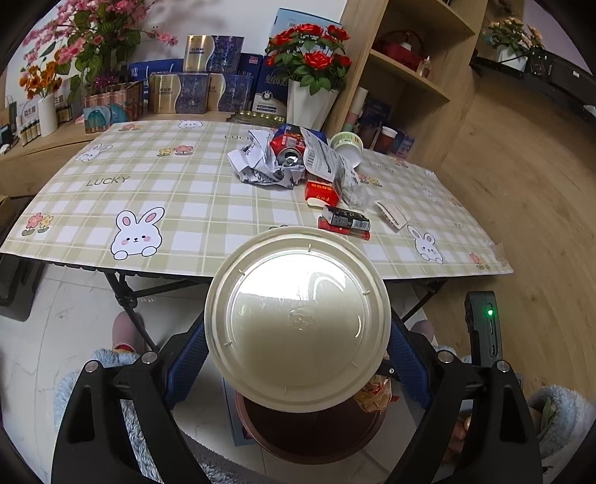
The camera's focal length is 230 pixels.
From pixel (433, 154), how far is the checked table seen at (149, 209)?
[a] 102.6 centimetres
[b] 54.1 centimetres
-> [a]
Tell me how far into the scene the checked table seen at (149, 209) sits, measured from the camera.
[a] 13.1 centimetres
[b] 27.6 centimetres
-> [b]
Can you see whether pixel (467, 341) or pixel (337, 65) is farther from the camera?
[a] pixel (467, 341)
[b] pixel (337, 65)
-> [a]
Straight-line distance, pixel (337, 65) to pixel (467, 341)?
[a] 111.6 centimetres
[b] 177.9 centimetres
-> [a]
